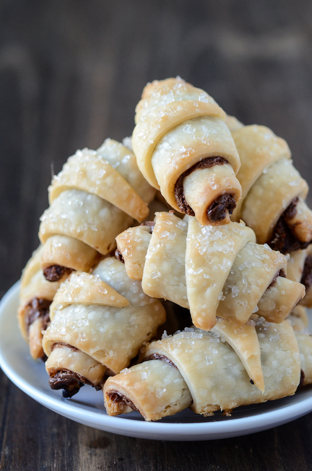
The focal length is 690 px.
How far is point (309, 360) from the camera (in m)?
0.234
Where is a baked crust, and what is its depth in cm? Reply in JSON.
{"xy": [209, 270], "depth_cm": 21.5}
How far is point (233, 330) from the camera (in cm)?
22.5
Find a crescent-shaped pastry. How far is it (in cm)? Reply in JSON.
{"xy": [206, 374], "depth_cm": 22.1}
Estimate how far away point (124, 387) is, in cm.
21.7
